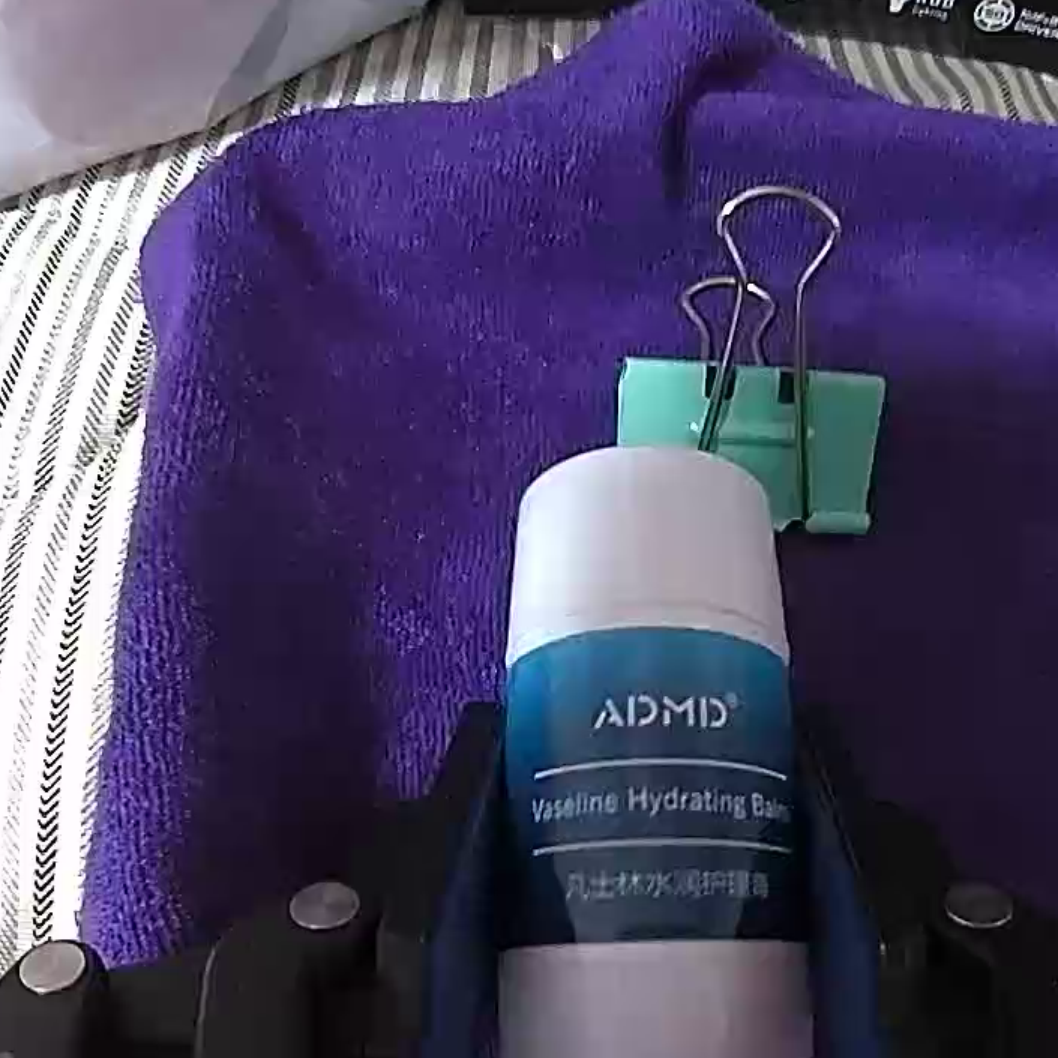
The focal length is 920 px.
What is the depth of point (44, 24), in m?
0.13
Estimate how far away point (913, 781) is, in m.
0.13
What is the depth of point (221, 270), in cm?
13.0
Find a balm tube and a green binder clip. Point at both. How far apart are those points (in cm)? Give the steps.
Balm tube: at (649, 737), depth: about 9.3 cm
Green binder clip: at (799, 432), depth: about 14.3 cm
Offset in the image plane: about 4.2 cm
Depth offset = 14.3 - 9.3 = 5.0 cm
Distance = sqrt(offset in the image plane^2 + depth offset^2) = sqrt(4.2^2 + 5.0^2) = 6.5 cm
